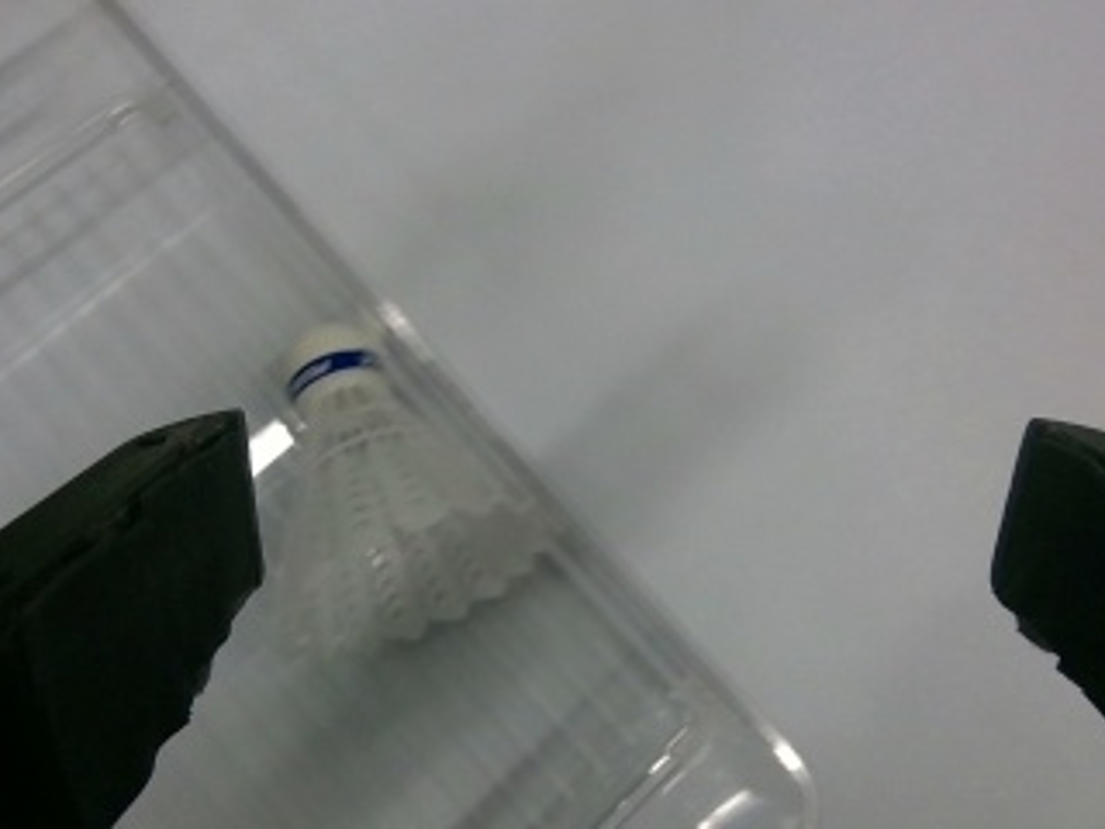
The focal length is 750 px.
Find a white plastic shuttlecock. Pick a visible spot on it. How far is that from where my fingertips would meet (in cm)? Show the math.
Where the fingertips would meet: pixel (620, 464), depth ≈ 11.4 cm
White plastic shuttlecock: pixel (412, 544), depth ≈ 20.6 cm
Forward = object depth - fingertip depth = 20.6 - 11.4 = 9.2 cm
Right of the fingertips ≈ -4.9 cm
Down from the fingertips ≈ 2.8 cm
Distance = √(forward² + right² + down²) = √(9.2² + (-4.9)² + 2.8²) = 10.8 cm
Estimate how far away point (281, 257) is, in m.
0.222
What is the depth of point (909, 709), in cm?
20.2
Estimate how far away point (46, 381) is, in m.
0.211
